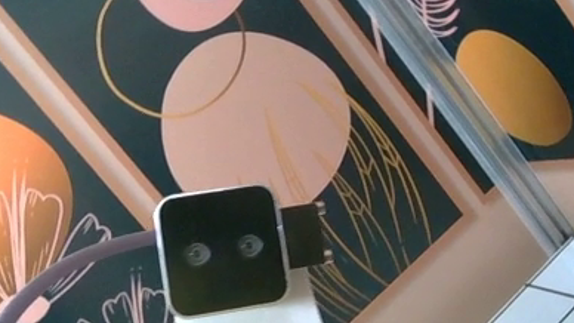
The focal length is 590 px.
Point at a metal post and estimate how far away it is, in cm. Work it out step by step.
Position in the image: (425, 58)
Edge pixels: (387, 38), (418, 15)
Size in pixels = √((418 − 387)² + (38 − 15)²) = 39 px
Real size ≈ 5.0 cm
Depth = focal length × real size ÷ size in pixels = 590 × 5.0 ÷ 39 = 75.6 cm
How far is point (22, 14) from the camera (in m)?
0.699
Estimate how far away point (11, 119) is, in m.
0.696
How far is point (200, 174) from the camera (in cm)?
75.2
